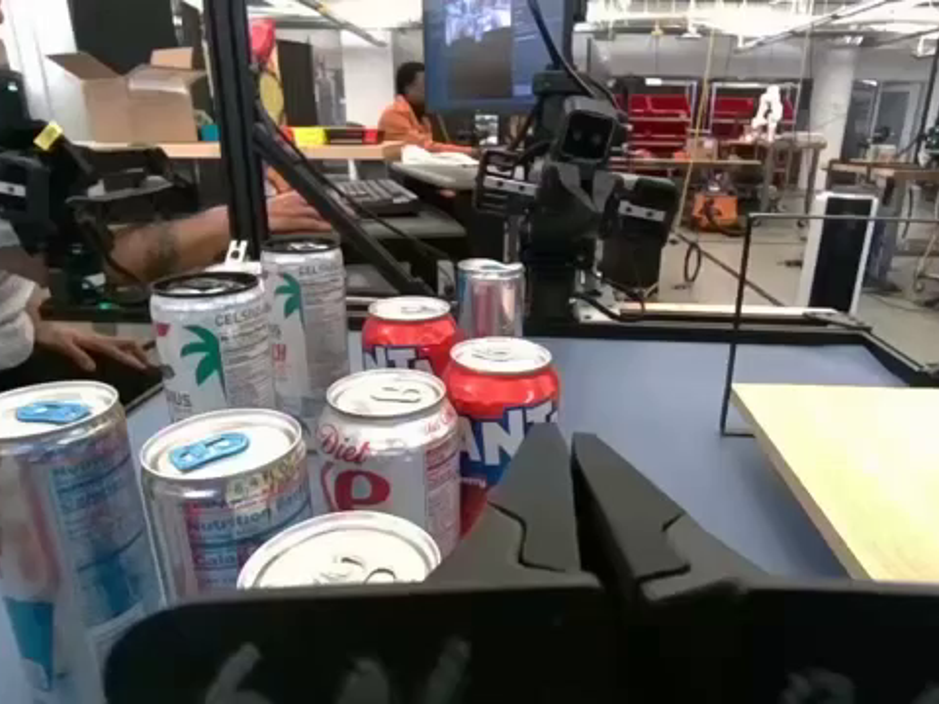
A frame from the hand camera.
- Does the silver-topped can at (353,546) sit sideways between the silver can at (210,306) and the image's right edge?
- Yes.
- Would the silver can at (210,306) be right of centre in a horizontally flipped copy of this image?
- Yes.
